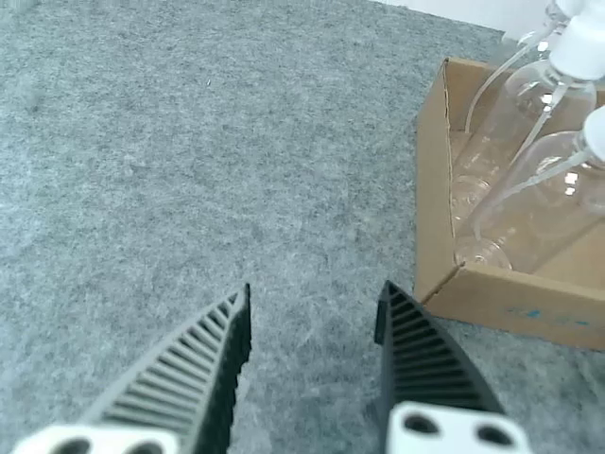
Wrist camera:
- How much distance separates the camera from the box at pixel (501, 297)?
- roughly 0.183 m
- What distance is point (316, 155) from the camera at?
- roughly 0.247 m
- What's the camera's distance to point (7, 89)?
- roughly 0.260 m
- Depth-wise, which is further back, point (123, 417) or point (56, 325)?
- point (56, 325)
- How far is point (162, 47) from me, looking through this camera?
- roughly 0.284 m
